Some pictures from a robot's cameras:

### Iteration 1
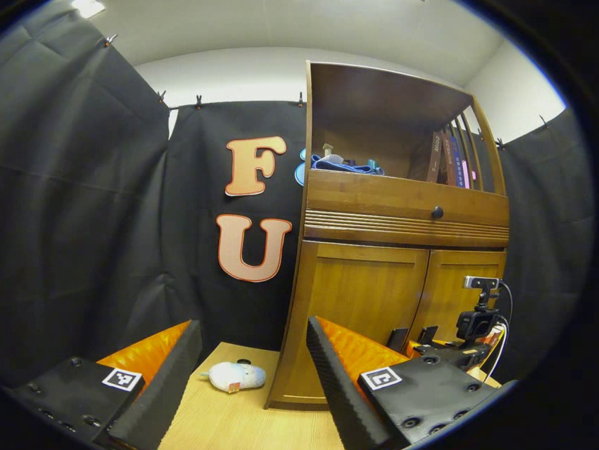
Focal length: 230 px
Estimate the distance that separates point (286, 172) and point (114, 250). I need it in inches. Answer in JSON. {"estimate_in": 31.4}

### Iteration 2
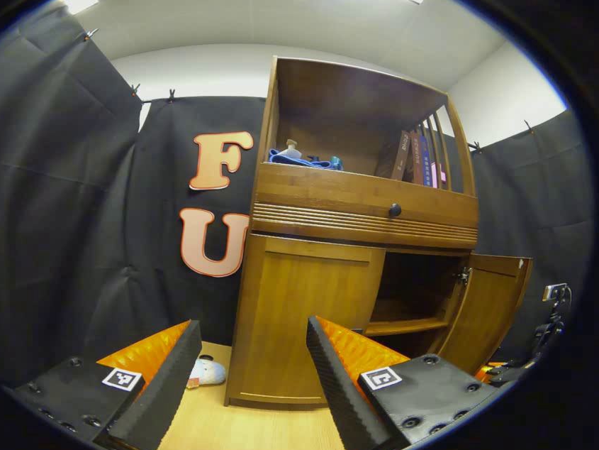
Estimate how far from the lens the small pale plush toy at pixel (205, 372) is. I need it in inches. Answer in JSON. {"estimate_in": 20.8}

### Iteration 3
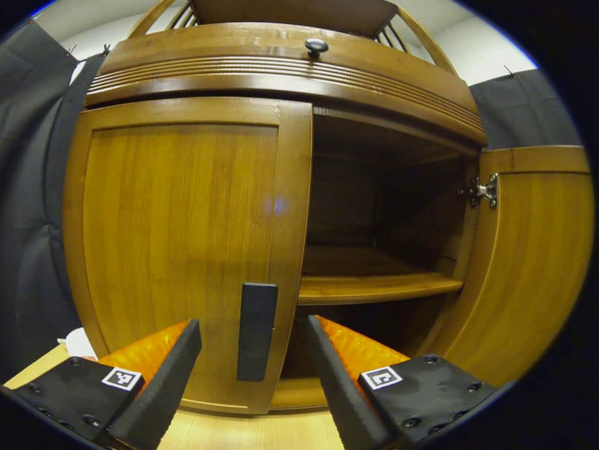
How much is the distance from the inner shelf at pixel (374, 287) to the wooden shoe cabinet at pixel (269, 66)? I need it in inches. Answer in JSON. {"estimate_in": 12.3}
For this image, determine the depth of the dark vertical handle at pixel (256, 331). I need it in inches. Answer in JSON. {"estimate_in": 8.4}
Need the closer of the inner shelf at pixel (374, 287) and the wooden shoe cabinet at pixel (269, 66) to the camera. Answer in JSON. {"estimate": "wooden shoe cabinet"}
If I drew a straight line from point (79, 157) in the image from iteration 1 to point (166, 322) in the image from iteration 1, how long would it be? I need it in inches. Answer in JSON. {"estimate_in": 34.1}
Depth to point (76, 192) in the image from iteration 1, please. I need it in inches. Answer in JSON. {"estimate_in": 16.9}
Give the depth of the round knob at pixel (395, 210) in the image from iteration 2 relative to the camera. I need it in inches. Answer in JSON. {"estimate_in": 17.0}
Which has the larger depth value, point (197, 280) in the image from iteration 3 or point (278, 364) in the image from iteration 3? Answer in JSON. {"estimate": "point (278, 364) in the image from iteration 3"}
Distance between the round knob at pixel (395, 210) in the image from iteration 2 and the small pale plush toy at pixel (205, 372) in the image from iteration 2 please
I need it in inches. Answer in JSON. {"estimate_in": 29.1}
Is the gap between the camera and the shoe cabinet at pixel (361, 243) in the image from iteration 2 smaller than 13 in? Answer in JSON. {"estimate": false}
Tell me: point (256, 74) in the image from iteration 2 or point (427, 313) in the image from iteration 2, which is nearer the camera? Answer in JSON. {"estimate": "point (427, 313) in the image from iteration 2"}
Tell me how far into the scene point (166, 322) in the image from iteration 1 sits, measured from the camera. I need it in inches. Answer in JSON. {"estimate_in": 32.4}
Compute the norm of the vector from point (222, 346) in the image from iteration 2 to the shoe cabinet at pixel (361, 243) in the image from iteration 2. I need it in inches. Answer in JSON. {"estimate_in": 35.4}
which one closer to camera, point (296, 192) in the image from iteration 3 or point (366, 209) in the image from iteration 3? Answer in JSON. {"estimate": "point (296, 192) in the image from iteration 3"}
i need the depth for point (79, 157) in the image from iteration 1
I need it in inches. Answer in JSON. {"estimate_in": 16.5}
